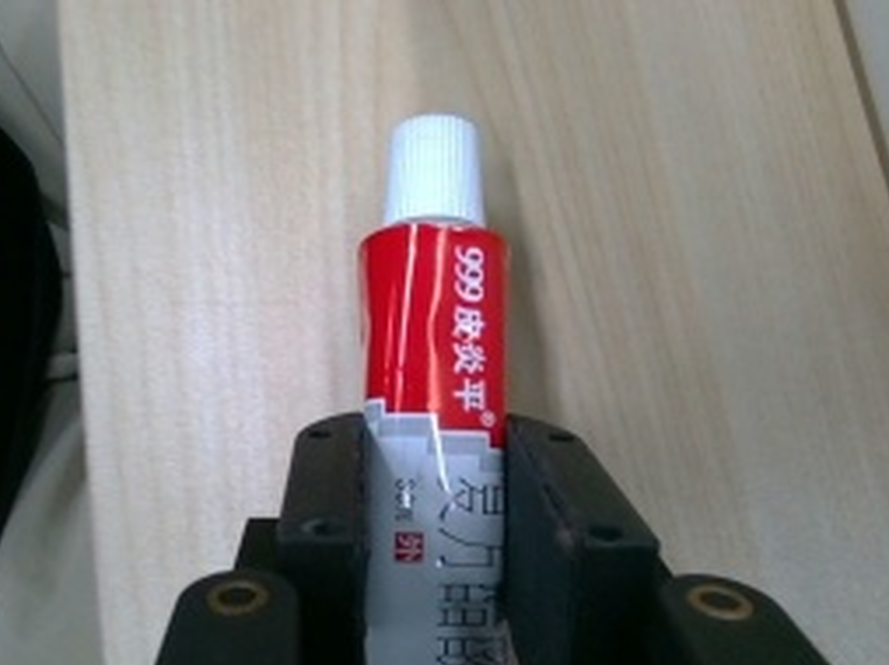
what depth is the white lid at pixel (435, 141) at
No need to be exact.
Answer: 9 cm
